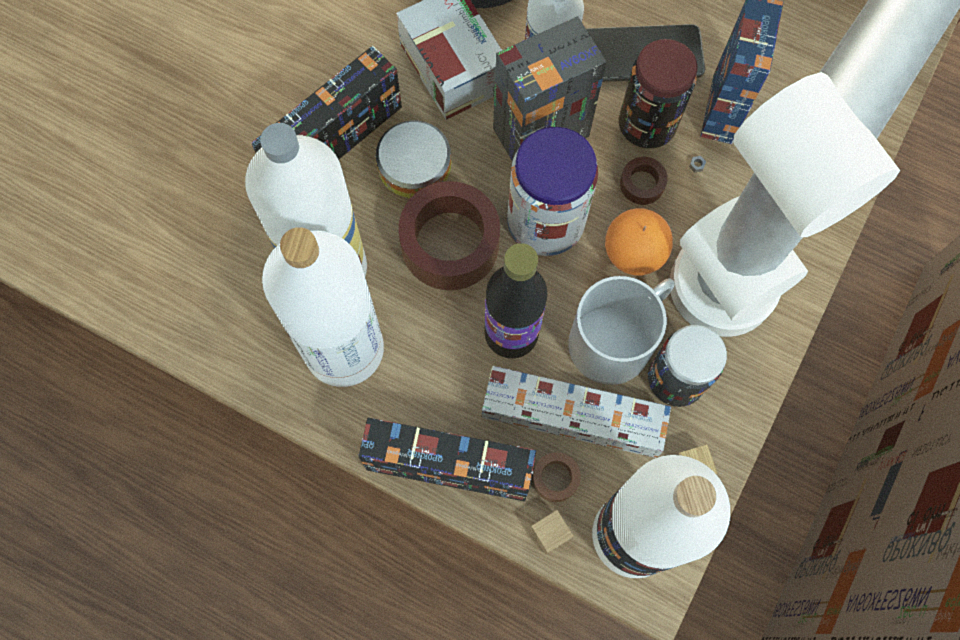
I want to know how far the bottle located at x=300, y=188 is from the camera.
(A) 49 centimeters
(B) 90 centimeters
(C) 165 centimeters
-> B
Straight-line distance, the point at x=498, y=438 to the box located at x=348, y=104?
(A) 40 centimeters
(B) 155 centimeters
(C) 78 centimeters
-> A
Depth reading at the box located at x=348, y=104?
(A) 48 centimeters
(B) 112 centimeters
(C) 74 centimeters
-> B
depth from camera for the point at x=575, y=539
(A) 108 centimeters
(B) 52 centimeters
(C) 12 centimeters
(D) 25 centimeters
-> A
